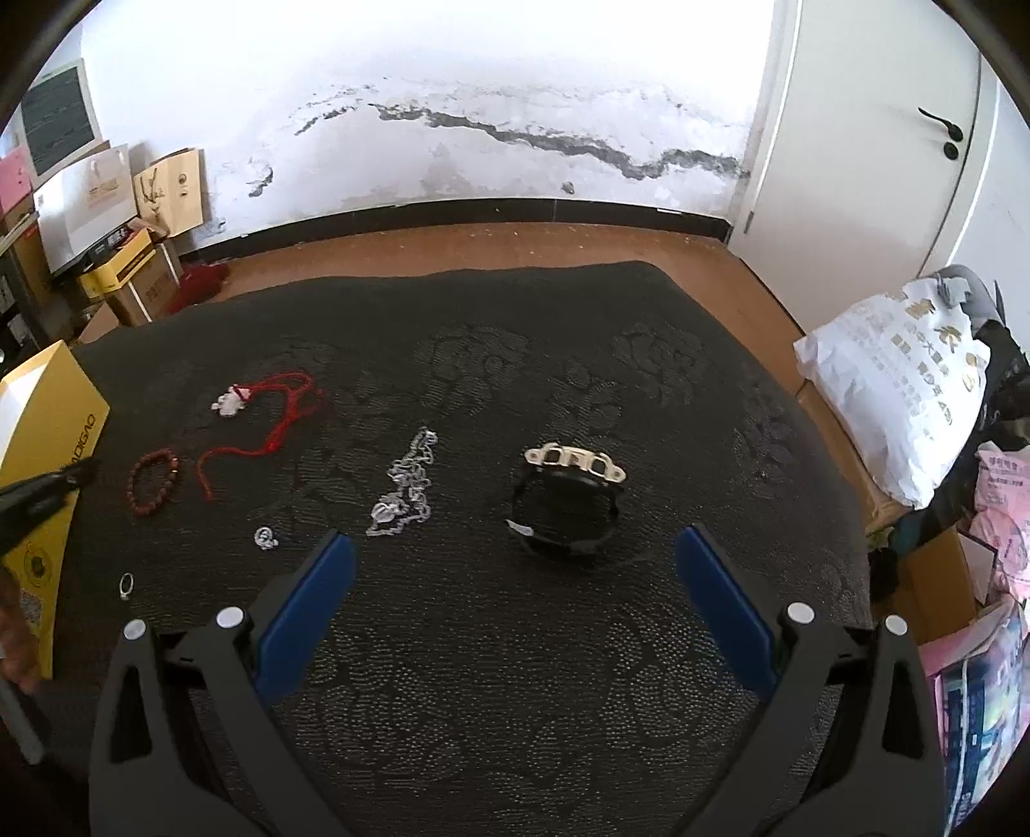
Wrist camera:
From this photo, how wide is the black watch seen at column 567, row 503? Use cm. 5.8
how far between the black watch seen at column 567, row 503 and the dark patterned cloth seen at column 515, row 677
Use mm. 97
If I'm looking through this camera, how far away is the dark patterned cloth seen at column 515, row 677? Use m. 0.171
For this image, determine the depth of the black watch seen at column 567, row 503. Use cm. 20.7
